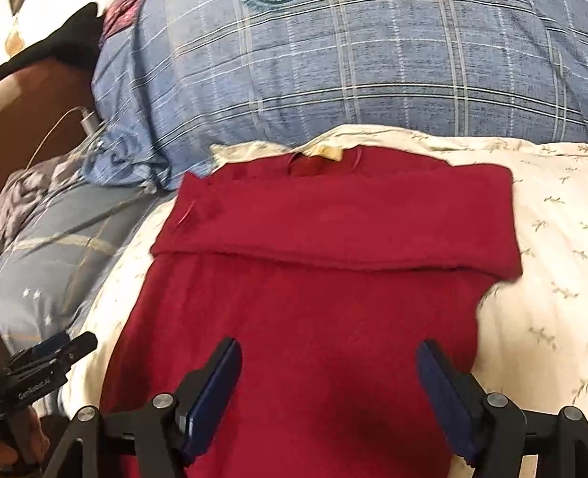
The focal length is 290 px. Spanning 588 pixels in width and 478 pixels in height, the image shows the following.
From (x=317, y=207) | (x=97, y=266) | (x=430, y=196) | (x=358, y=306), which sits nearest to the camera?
(x=358, y=306)

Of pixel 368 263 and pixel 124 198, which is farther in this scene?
pixel 124 198

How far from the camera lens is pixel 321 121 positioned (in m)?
0.426

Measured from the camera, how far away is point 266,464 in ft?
0.505

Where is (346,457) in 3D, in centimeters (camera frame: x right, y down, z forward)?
(2.9, 13.4, 14.0)

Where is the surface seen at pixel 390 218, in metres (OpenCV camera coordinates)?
(0.084, -0.019, 0.244)

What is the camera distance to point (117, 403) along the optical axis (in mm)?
223

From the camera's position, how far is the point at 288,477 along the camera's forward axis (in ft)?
0.470

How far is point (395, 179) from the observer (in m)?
0.286

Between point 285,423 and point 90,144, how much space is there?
0.758 metres

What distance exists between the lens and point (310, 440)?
15.7 centimetres

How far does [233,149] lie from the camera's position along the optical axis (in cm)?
49.5

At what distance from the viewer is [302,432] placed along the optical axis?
0.532ft

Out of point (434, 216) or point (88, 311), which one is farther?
point (88, 311)

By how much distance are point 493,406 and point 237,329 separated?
20.8 centimetres

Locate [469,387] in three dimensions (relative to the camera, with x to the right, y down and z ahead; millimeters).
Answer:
(52, 44, 68)

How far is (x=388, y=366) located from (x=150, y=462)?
0.161 m

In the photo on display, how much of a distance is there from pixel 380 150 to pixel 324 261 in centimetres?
19.4

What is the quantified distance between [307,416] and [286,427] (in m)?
0.017

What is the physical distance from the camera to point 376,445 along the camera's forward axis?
0.139 metres

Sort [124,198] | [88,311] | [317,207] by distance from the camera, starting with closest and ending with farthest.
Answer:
[317,207], [88,311], [124,198]

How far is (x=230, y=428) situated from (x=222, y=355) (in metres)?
0.130

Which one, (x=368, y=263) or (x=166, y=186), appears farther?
(x=166, y=186)
